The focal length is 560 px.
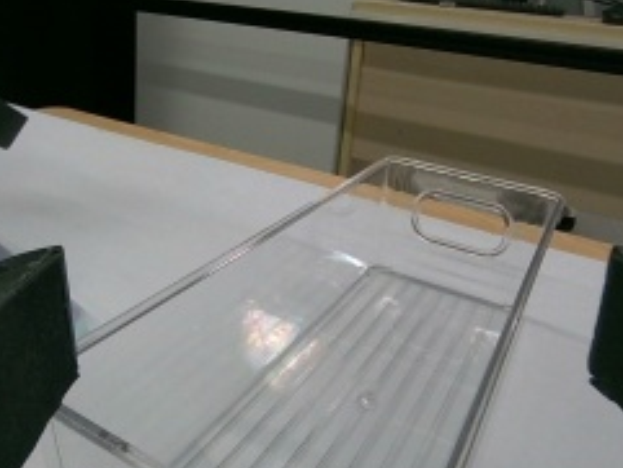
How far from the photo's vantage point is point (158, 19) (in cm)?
174.9

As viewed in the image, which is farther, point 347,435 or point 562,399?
point 562,399

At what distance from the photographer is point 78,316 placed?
0.903 ft

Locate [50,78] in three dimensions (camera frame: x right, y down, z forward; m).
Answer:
(-0.756, -0.450, 1.578)

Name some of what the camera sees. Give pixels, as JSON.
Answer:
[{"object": "clear plastic tray", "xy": [342, 360]}]

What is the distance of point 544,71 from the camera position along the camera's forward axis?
131.8 cm

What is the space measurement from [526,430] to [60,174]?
398 mm

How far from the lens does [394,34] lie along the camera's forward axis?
3.777 ft

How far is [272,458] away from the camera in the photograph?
20.9cm

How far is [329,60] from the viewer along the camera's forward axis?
153.3cm

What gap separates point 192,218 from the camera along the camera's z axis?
0.40 metres

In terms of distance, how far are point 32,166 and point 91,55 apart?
1.22 m

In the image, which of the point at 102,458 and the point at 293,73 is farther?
the point at 293,73

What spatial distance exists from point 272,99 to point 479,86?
0.58 meters

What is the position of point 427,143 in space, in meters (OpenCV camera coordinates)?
(0.309, -0.243, 1.523)

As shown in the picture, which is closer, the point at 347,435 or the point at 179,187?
the point at 347,435

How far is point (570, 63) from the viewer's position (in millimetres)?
1000

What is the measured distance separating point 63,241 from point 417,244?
220mm
